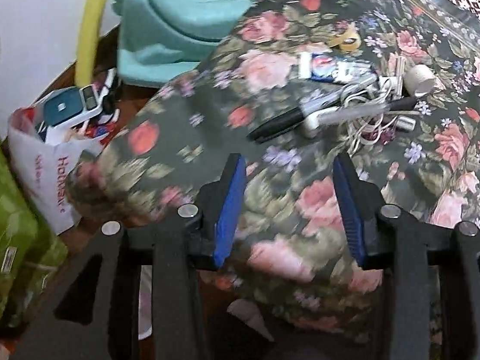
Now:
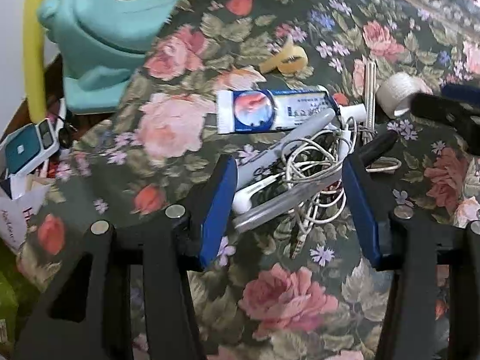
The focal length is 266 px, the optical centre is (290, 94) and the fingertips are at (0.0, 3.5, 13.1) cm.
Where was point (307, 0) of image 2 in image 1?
[359, 7]
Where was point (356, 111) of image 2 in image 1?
[390, 80]
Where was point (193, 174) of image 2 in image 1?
[277, 103]
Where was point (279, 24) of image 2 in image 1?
[340, 20]
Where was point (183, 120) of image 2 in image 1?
[275, 65]
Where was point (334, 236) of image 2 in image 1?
[369, 164]
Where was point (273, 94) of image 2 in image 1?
[337, 60]
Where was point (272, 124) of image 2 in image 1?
[335, 78]
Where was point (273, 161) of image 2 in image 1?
[335, 99]
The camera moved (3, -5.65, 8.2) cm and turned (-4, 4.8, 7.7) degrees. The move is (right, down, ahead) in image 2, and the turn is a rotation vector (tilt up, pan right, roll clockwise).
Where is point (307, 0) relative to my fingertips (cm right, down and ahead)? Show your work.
In image 1: (359, 7)
Lens distortion: too large to triangulate
Depth by eye: about 23.8 cm
Right of the camera: about 1.6 cm
Down from the camera: about -8.8 cm
Offset = (right, down, depth) - fingertips = (1.6, -8.8, 23.8) - (0.0, 3.5, 13.1) = (1.6, -12.3, 10.7) cm
If I closed now, would that point be between the fingertips? no
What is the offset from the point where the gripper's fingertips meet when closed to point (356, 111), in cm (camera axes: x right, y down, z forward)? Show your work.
In image 1: (390, 80)
Lens distortion: small
With the camera's turn undone = (390, 80) rotated by (4, -4.8, -7.7) degrees = (362, 50)
Shift in y = 50 - 111 = -61 px
Pixels from centre = 50 - 94 = -44 px
Depth = (focal length * move down - pixels from centre * move ahead) / shift = (266 * (-5.65) - (-44) * 8.2) / (-61) = (-1502.9 - (-360.8)) / (-61) = -1142.1 / (-61) = 18.7 cm
Right of the camera: about 4.8 cm
Down from the camera: about 1.3 cm
Offset = (right, down, depth) - fingertips = (4.8, 1.3, 18.7) - (0.0, 3.5, 13.1) = (4.8, -2.2, 5.6) cm
If I closed now, would that point be between the fingertips? no
